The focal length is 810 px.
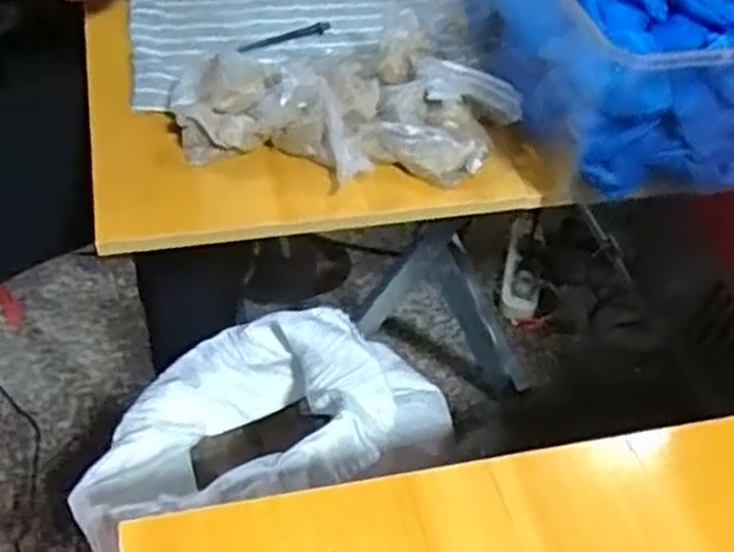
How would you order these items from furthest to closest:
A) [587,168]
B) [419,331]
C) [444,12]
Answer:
1. [419,331]
2. [444,12]
3. [587,168]

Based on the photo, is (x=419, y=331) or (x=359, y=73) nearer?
(x=359, y=73)

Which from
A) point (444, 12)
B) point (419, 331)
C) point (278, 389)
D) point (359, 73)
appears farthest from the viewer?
point (419, 331)

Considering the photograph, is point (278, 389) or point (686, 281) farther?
point (686, 281)

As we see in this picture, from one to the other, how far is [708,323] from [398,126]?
94.8cm

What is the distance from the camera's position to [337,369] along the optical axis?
2.534ft

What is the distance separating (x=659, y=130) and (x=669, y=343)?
0.901 meters

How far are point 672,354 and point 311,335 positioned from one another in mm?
827

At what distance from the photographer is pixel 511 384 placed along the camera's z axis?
1.118 metres

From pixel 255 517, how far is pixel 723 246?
108.1 cm

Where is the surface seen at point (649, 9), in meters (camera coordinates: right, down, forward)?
(0.211, -0.199, 0.610)

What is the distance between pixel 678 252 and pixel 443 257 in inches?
23.89

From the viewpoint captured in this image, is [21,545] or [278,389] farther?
[21,545]

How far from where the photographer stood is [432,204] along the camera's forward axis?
0.591 m

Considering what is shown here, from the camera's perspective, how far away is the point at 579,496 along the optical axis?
46.7 cm

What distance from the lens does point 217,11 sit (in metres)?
0.770

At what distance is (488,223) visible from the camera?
142.0 centimetres

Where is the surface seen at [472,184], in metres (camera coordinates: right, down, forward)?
(0.078, -0.068, 0.604)

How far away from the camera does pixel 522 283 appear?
127.3 cm

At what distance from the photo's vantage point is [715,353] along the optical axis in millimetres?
1359

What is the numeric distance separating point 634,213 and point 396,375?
68.7cm

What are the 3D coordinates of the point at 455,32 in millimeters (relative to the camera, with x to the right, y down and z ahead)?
(83, -229, 767)

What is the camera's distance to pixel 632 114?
53.8 cm
